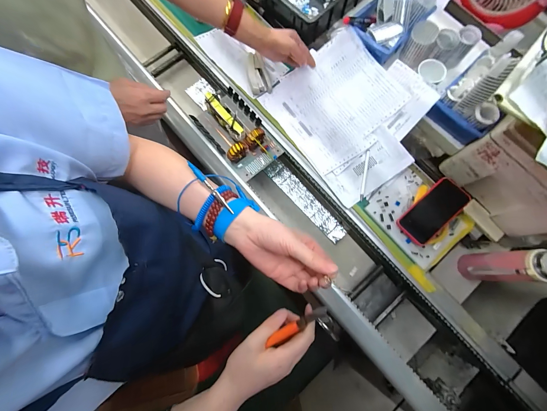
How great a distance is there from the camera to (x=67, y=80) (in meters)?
0.253

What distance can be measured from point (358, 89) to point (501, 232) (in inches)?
20.31

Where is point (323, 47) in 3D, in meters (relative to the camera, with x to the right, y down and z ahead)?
(0.123, -0.391, 0.628)

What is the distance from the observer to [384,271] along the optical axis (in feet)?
2.203

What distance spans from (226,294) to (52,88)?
38.1 cm

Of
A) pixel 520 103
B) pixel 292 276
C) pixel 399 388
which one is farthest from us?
pixel 399 388

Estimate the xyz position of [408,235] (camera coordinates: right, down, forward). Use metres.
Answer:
(0.308, 0.068, 0.578)

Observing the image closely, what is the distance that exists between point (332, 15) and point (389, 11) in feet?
0.479

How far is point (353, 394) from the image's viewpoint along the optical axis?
843 millimetres

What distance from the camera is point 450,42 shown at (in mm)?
579

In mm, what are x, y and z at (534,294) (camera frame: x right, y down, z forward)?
(668, 228, 647)

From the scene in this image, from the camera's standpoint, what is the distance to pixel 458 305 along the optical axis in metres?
0.566

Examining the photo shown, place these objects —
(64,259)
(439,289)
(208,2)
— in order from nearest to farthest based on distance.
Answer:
(64,259) < (208,2) < (439,289)

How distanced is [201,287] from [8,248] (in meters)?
0.336

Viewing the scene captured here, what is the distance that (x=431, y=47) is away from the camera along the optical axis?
23.45 inches

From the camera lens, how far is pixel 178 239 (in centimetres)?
35.1

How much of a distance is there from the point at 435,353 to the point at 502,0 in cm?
96.4

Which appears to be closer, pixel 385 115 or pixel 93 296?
pixel 93 296

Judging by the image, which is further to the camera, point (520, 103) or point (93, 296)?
point (520, 103)

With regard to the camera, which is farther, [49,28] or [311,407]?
[311,407]

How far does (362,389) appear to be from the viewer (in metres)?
0.846

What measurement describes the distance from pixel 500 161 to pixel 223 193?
59.2 cm

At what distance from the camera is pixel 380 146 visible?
62.1 centimetres
